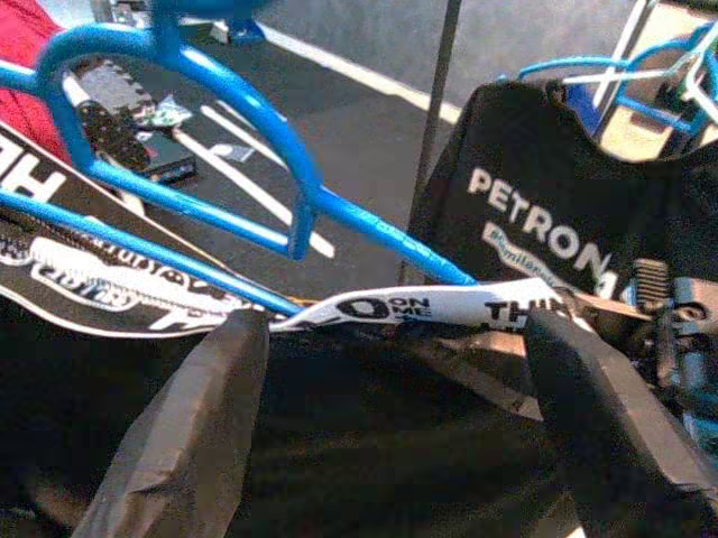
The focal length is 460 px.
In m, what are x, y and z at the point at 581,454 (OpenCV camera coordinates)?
(0.038, 0.032, 0.079)

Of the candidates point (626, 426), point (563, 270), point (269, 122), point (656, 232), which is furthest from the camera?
point (563, 270)

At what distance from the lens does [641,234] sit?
0.432m

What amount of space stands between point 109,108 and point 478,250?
87.8 centimetres

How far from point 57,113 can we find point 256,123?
61mm

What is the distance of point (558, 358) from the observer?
90 millimetres

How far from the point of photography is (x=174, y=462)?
62mm

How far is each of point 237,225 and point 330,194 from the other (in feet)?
0.126

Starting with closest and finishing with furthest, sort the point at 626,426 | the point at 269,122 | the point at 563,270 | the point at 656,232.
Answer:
the point at 626,426, the point at 269,122, the point at 656,232, the point at 563,270

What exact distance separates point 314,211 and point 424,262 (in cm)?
3.3

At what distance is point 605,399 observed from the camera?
0.074 meters

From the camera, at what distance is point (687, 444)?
0.214ft

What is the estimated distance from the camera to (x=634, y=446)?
6.7 cm

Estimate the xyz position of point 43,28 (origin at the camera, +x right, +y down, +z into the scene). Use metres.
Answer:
(-0.720, -0.548, 1.037)

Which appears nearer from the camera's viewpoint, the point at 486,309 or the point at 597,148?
the point at 486,309

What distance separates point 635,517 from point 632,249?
1.448ft

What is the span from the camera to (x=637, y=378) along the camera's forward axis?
0.075 m

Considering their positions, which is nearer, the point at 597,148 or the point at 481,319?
the point at 481,319

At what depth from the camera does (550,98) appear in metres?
0.473

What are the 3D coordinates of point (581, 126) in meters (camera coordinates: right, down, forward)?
(0.221, -0.144, 0.455)

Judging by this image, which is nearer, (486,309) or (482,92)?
(486,309)

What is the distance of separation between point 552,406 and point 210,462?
0.215 feet

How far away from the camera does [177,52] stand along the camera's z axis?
0.335 feet
